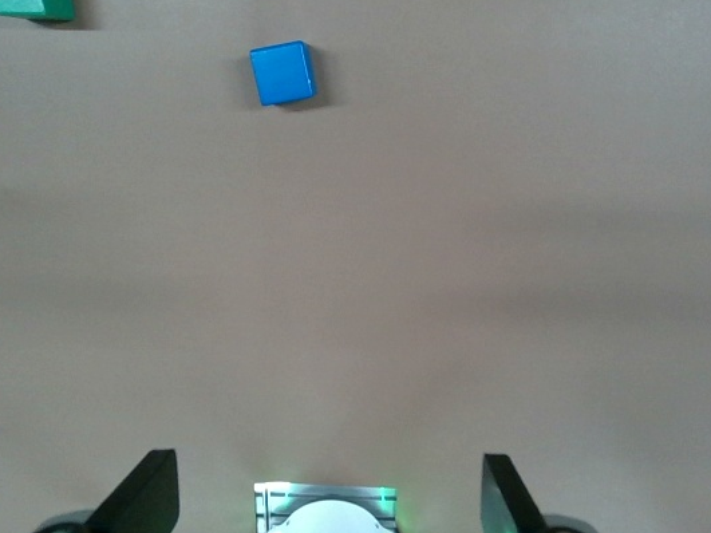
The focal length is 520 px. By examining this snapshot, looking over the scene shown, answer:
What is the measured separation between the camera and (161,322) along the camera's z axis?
623 mm

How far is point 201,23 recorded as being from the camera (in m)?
0.509

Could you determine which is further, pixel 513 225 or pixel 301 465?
pixel 301 465

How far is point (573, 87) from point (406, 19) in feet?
0.596

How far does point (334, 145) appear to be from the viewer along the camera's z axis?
0.546 meters

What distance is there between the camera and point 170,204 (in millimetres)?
573

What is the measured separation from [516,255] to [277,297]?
278 mm

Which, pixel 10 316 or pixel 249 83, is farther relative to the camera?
pixel 10 316

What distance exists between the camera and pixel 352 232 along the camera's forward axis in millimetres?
578

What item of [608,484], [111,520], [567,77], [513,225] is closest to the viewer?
[111,520]

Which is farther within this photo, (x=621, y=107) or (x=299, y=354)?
(x=299, y=354)

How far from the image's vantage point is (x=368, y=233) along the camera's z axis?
1.897ft

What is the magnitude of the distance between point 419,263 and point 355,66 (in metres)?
0.220

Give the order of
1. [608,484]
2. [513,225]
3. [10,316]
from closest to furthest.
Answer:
[513,225], [10,316], [608,484]

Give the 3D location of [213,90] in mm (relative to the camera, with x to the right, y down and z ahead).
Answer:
(-143, -178, 530)

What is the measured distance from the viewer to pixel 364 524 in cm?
69.3

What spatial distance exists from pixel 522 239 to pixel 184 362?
43.0 cm

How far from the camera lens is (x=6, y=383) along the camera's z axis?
2.163ft

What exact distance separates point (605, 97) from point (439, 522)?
1.935 feet

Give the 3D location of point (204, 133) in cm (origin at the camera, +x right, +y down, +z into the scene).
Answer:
(-15.7, -13.9, 54.6)

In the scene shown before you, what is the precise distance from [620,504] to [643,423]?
13.7 centimetres

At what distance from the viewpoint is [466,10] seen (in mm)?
498

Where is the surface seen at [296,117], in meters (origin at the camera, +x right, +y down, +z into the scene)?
(-0.060, -0.153, 0.537)
